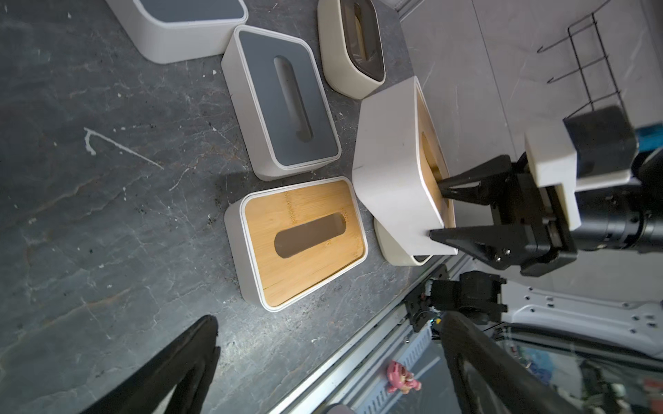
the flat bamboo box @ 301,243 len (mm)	184
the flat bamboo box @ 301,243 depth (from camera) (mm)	282
